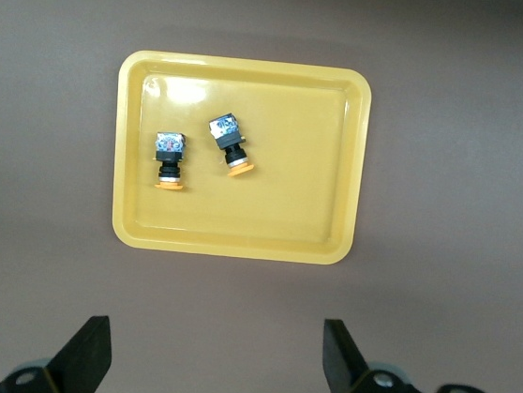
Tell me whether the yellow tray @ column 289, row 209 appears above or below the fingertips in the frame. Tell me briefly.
The yellow tray @ column 289, row 209 appears above the fingertips in the frame.
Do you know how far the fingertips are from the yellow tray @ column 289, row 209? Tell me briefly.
Distance is 373 mm.
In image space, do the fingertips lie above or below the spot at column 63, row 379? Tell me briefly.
The fingertips appear above the spot at column 63, row 379 in the picture.
